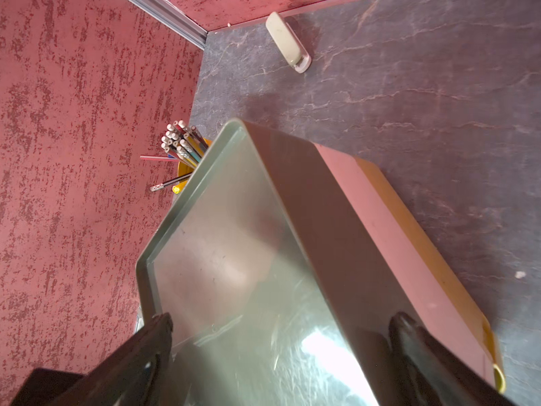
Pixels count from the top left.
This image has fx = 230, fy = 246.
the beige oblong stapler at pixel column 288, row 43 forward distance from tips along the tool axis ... 36.0 cm
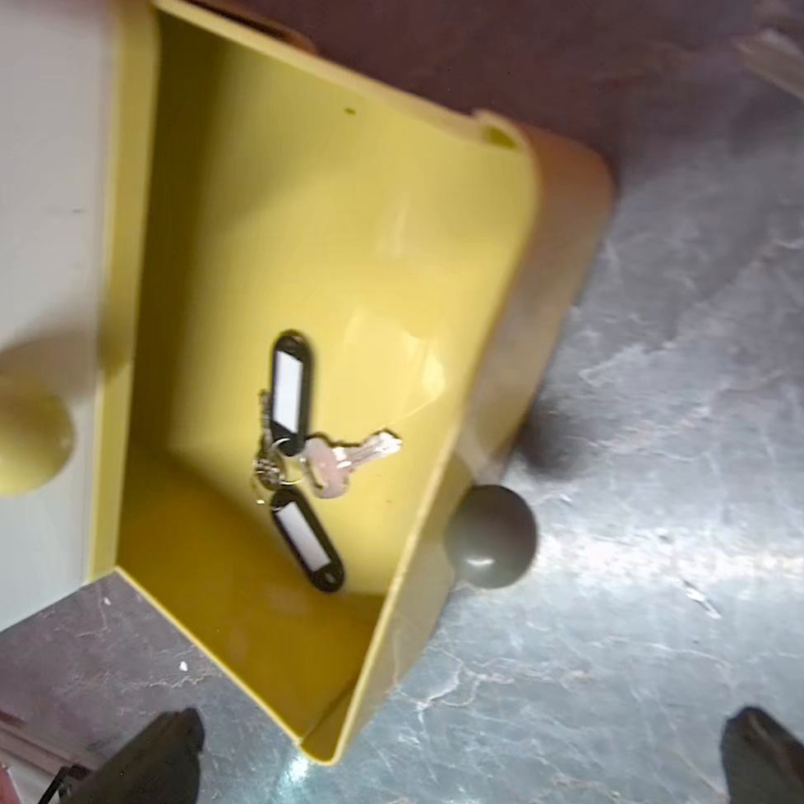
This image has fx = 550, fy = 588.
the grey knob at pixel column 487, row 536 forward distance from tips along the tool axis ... 6.3 cm
